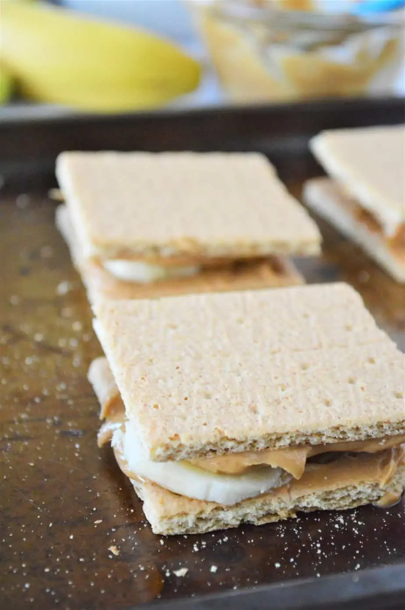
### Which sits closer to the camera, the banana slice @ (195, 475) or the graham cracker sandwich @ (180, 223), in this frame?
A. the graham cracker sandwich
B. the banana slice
B

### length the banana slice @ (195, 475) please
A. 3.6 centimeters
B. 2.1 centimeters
A

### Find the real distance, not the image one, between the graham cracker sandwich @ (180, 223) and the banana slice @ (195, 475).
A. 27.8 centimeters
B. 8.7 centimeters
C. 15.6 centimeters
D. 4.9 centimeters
B

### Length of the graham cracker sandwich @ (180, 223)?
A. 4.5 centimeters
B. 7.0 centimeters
B

